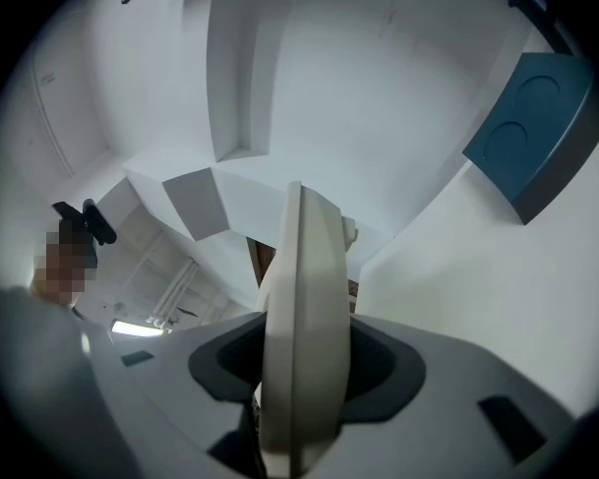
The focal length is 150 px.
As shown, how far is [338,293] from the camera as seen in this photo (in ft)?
0.307

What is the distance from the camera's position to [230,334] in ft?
0.213

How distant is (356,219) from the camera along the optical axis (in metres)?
0.443

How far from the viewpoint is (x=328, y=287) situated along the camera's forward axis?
0.307ft

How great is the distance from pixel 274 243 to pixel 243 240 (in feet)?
1.161

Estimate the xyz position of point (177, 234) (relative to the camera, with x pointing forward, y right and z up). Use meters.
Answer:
(1.501, -1.456, 0.061)

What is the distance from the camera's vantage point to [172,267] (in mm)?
2029

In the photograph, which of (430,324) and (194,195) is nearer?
(430,324)

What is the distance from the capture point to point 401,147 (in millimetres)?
364

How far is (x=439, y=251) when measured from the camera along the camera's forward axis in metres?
0.241

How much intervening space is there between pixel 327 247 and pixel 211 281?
3.679 meters

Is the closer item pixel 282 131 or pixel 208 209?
pixel 282 131

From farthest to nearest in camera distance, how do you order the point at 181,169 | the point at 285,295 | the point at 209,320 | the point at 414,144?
1. the point at 209,320
2. the point at 181,169
3. the point at 414,144
4. the point at 285,295

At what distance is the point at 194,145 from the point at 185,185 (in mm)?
160

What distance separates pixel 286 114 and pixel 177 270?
9.445 feet

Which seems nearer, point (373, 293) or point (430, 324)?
point (430, 324)

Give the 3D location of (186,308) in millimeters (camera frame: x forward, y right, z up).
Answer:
(2720, -2552, -1537)

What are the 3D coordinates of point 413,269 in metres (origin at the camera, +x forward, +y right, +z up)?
(0.301, 0.275, -0.074)

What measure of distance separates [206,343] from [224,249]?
52.04 inches

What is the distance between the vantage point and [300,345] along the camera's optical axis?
7.2cm

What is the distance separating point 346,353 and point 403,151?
1.795 feet

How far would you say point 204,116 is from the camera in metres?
0.350

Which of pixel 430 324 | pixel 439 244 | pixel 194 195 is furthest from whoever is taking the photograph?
pixel 194 195
